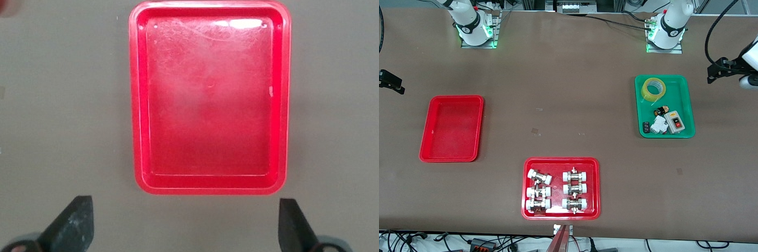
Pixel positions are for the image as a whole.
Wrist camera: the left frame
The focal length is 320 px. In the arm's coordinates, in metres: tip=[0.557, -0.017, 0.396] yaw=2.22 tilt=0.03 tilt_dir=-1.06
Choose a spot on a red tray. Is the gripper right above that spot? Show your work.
Red tray: at (208, 105)
Going straight down, the gripper lands at: (208, 98)
Offset right in the picture ≈ 0.000 m
Offset up in the picture ≈ -0.012 m
Picture right, in the arm's axes = (cos(yaw), sin(yaw)) = (cos(2.22), sin(2.22)) = (-0.605, 0.797)
Picture up, in the arm's axes = (-sin(yaw), cos(yaw)) = (-0.797, -0.605)
Move = offset right · picture right + offset up · picture up = 0.000 · (-0.605, 0.797) + (-0.012) · (-0.797, -0.605) = (0.010, 0.007) m
New position = tip + move = (0.557, -0.017) + (0.010, 0.007) = (0.567, -0.010) m
Length of the move = √(0.010² + 0.007²) = 0.012 m
Lined up (within 0.02 m)? 0.012 < 0.02, so yes
